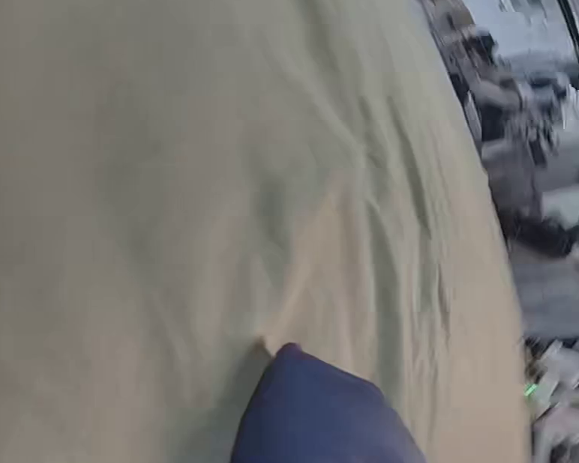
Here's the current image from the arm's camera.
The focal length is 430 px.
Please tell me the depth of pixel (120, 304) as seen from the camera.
Roughly 3.2 in from the viewpoint.
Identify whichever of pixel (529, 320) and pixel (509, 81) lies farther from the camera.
That's pixel (509, 81).
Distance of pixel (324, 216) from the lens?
Maybe 6.4 in.
